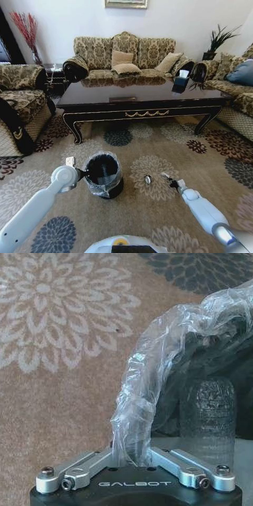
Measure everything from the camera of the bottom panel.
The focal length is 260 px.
1. Which object has the greater depth, the spot at (211, 335) or the spot at (8, 356)?
The spot at (8, 356) is further away.
2. Which object has the greater depth, the spot at (85, 423) or the spot at (197, 366)?
The spot at (85, 423) is further away.
3. Which object has the greater depth, the spot at (4, 468) or the spot at (245, 349)?
The spot at (4, 468) is further away.
4. Depth estimate for the spot at (182, 351), please. [m]
Roughly 0.174 meters.
5. Distance from the spot at (182, 351) to the spot at (8, 356)? [m]
Straight line: 0.425 meters.
